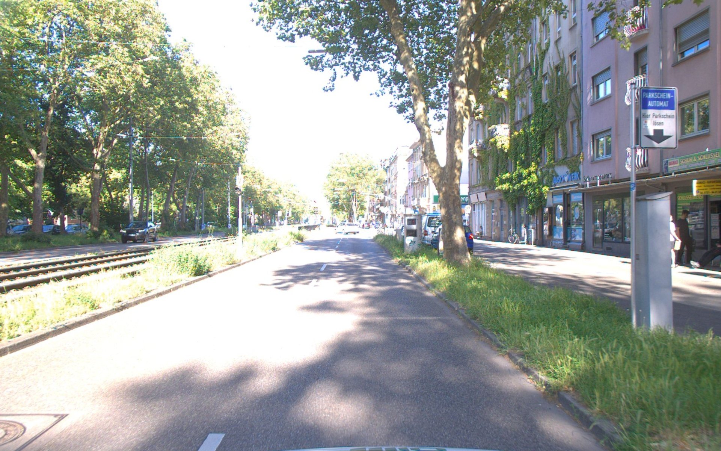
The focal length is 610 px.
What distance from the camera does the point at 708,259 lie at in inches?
789

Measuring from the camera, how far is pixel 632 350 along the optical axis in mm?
5950

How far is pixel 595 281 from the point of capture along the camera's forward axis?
56.8ft

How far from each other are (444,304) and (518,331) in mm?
4482

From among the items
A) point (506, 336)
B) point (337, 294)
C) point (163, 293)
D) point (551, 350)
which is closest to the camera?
point (551, 350)

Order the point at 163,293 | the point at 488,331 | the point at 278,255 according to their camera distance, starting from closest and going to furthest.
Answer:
the point at 488,331 → the point at 163,293 → the point at 278,255

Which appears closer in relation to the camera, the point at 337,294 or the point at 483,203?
the point at 337,294

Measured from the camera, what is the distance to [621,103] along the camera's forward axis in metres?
28.0

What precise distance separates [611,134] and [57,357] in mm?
26967

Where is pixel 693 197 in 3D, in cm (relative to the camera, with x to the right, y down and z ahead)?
(1212, -85, 2246)

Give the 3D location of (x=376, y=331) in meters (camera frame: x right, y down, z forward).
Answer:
(0.14, 1.50, 8.74)

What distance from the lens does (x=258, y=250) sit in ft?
91.6

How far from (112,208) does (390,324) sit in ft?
187

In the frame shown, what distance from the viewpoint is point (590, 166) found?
31.4 m

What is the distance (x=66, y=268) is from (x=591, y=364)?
73.7ft

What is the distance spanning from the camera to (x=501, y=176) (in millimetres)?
48598

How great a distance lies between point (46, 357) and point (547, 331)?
583 centimetres

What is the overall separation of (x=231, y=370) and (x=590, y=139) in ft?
94.0

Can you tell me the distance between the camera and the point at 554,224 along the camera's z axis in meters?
37.2

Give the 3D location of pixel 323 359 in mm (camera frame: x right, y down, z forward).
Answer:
(-490, 1497, 6953)

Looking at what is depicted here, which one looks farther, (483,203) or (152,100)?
(483,203)

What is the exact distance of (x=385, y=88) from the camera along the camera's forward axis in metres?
24.2

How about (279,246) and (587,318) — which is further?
(279,246)
